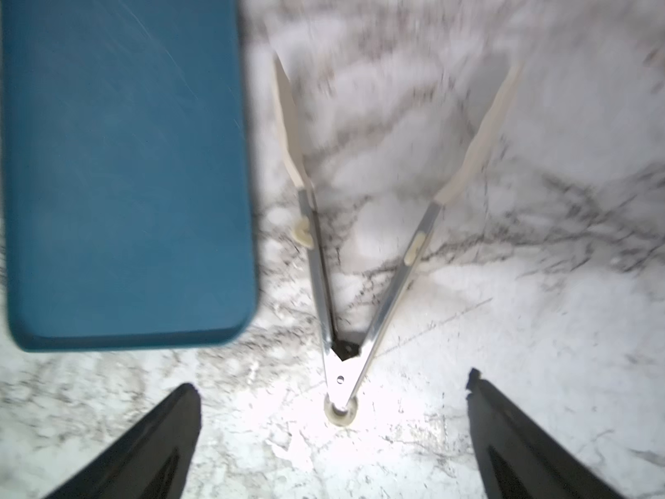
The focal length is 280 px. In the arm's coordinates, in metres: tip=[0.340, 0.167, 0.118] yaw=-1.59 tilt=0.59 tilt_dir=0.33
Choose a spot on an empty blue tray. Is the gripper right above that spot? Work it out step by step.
Empty blue tray: at (119, 173)
Going straight down, the gripper lands at: (369, 333)
Gap right in the image ≈ -0.224 m
Gap up in the image ≈ 0.121 m
Image right, in the arm's axes = (cos(yaw), sin(yaw)) = (cos(-1.59), sin(-1.59)) = (-0.019, -1.000)
Image up, in the arm's axes = (-sin(yaw), cos(yaw)) = (1.000, -0.019)
Move = gap right × image right + gap up × image up = -0.224 × (-0.019, -1.000) + 0.121 × (1.000, -0.019) = (0.125, 0.222) m
Goal = tip + move = (0.340, 0.167) + (0.125, 0.222) = (0.465, 0.389) m
Distance to move = √(0.125² + 0.222²) = 0.255 m
Lined up (within 0.02 m)? 0.255 ≥ 0.02, so no
